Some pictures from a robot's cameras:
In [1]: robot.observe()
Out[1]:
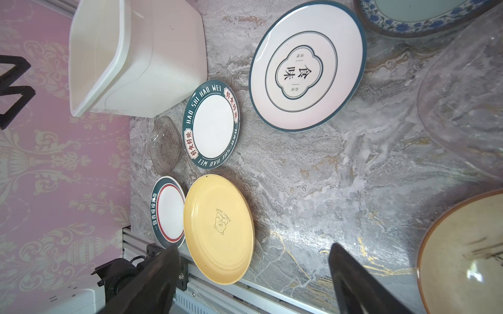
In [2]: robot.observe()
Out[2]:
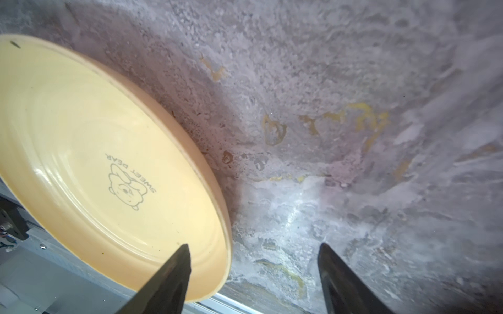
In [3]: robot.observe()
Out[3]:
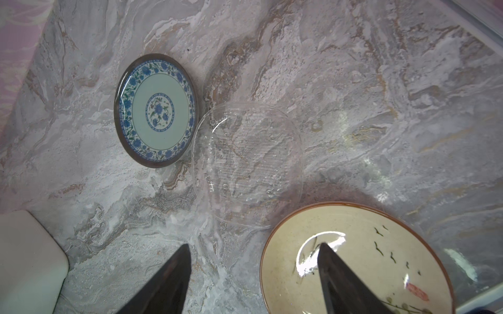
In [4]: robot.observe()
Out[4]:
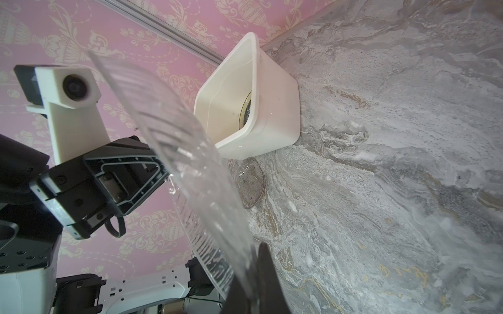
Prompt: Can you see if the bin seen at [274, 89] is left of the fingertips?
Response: no

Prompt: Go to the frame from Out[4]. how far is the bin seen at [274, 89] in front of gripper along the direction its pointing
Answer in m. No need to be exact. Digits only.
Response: 0.36

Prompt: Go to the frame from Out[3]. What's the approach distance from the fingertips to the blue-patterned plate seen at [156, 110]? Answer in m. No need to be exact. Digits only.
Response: 0.21

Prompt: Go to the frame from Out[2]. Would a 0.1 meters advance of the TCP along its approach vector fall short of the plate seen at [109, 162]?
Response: no

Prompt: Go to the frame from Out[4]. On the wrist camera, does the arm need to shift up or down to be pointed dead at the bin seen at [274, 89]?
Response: up

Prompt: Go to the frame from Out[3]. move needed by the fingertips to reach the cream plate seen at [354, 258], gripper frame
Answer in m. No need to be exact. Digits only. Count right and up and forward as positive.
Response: [0.12, -0.11, 0.07]

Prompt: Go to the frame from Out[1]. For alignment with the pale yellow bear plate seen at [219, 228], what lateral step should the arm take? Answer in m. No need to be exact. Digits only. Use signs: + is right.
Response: -0.07

